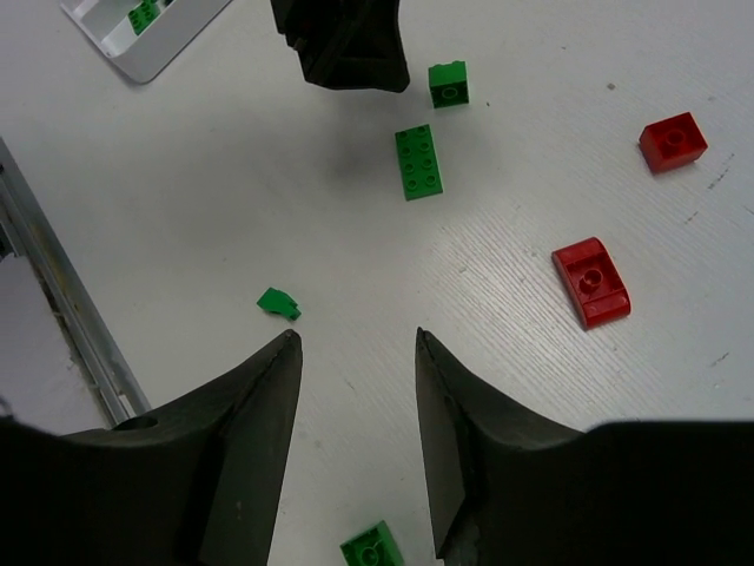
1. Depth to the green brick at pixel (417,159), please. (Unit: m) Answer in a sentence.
The camera is 0.398 m from the green brick at pixel (417,159).
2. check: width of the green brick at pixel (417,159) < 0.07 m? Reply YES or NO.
YES.
